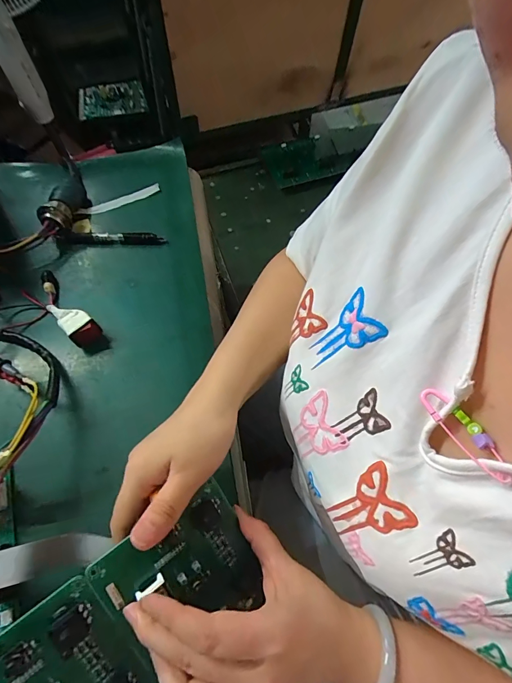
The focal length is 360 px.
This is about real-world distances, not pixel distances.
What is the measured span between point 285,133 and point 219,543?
1.330m

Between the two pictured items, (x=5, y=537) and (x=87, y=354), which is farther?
(x=87, y=354)

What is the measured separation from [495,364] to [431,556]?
0.379ft

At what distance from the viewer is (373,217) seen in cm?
25.0

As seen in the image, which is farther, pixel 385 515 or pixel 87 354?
pixel 87 354

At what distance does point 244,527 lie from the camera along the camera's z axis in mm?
282

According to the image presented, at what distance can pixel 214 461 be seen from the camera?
0.267m

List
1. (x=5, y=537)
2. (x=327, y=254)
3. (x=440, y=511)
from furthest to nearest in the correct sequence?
(x=5, y=537) → (x=327, y=254) → (x=440, y=511)

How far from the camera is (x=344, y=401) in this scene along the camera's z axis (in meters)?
0.261

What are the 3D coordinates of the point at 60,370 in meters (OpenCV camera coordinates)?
(-0.217, 0.032, 0.403)

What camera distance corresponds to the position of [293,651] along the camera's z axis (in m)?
0.217

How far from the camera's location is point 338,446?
261 mm

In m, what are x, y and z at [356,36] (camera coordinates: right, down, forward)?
(0.216, -0.656, 0.782)

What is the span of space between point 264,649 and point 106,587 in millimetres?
110

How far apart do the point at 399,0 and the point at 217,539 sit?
3.315 ft

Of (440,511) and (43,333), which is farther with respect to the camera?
(43,333)

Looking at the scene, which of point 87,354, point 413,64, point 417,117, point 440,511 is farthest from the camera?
point 413,64

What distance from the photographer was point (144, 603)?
0.221m

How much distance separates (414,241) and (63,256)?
0.432m

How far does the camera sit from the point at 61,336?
42.5cm

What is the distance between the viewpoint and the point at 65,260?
1.552 feet

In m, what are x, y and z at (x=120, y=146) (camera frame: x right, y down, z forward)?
(-0.441, -0.633, 1.180)

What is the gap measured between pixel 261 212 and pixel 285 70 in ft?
0.955
